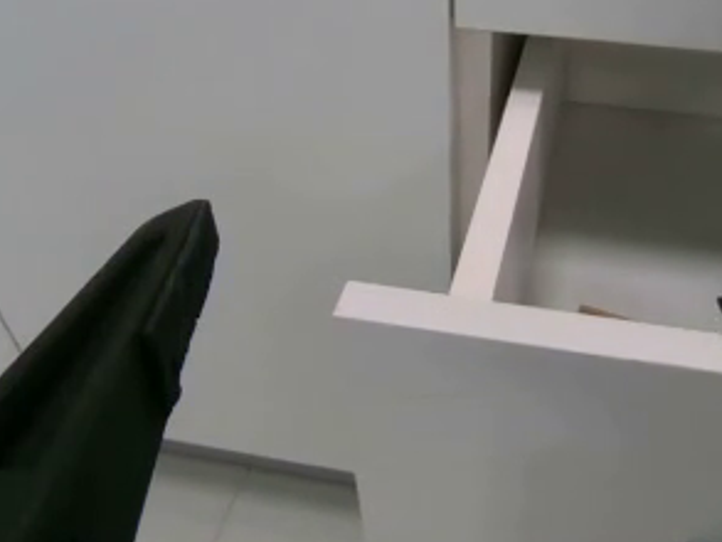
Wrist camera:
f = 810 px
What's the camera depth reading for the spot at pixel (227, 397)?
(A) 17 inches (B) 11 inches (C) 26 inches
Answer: (C)
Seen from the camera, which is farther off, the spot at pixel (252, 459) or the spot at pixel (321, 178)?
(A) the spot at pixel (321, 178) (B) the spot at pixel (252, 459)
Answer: (B)
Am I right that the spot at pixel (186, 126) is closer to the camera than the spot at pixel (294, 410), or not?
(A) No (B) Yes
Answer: (B)
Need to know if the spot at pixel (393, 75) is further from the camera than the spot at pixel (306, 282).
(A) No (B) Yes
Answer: (A)
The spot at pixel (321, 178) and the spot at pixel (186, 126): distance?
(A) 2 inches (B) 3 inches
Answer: (B)
